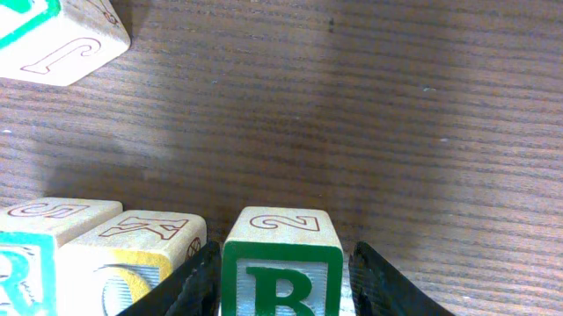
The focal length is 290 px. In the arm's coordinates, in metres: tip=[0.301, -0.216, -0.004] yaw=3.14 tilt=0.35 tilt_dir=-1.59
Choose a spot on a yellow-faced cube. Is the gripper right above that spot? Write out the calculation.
Yellow-faced cube: pixel (118, 260)
Going straight down, the gripper lands at: (281, 259)
Error right in the picture ≈ -0.042 m
Error up in the picture ≈ 0.010 m
Picture right, in the arm's axes = (cos(yaw), sin(yaw)) = (cos(3.14), sin(3.14)) = (-1.000, 0.002)
Picture up, in the arm's axes = (-sin(yaw), cos(yaw)) = (-0.002, -1.000)
Move = error right · picture right + error up · picture up = -0.042 · (-1.000, 0.002) + 0.010 · (-0.002, -1.000) = (0.042, -0.010) m
New position = tip + move = (0.301, -0.216) + (0.042, -0.010) = (0.343, -0.226) m
Distance to move = √(0.042² + (-0.010)²) = 0.043 m
Lined up (within 0.02 m)? 0.043 ≥ 0.02, so no
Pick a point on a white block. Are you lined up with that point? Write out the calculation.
White block: pixel (63, 36)
Going straight down, the gripper lands at: (281, 259)
Error right in the picture ≈ -0.056 m
Error up in the picture ≈ 0.067 m
Picture right, in the arm's axes = (cos(yaw), sin(yaw)) = (cos(3.14), sin(3.14)) = (-1.000, 0.002)
Picture up, in the arm's axes = (-sin(yaw), cos(yaw)) = (-0.002, -1.000)
Move = error right · picture right + error up · picture up = -0.056 · (-1.000, 0.002) + 0.067 · (-0.002, -1.000) = (0.056, -0.067) m
New position = tip + move = (0.301, -0.216) + (0.056, -0.067) = (0.357, -0.283) m
Distance to move = √(0.056² + (-0.067)²) = 0.087 m
Lined up (within 0.02 m)? 0.087 ≥ 0.02, so no
